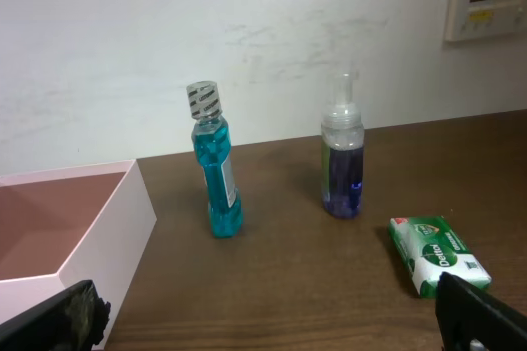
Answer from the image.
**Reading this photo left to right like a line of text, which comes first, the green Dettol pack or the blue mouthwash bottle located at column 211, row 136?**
The blue mouthwash bottle

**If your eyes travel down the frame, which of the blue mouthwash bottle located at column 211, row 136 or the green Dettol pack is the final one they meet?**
The green Dettol pack

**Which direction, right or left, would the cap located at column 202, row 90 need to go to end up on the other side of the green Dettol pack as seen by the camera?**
Right

